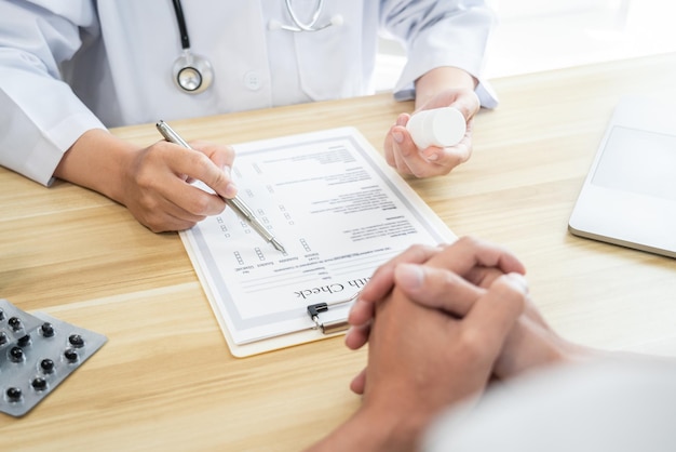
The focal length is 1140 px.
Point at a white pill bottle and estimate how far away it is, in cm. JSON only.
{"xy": [436, 128], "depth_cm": 104.8}
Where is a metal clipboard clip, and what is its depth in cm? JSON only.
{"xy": [329, 323], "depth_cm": 91.5}
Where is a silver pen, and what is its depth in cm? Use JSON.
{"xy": [230, 202], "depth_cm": 101.7}
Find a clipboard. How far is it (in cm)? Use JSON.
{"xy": [313, 234], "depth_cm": 102.7}
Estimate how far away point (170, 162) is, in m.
1.028
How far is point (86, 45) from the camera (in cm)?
132.2
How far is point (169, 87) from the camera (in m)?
1.286
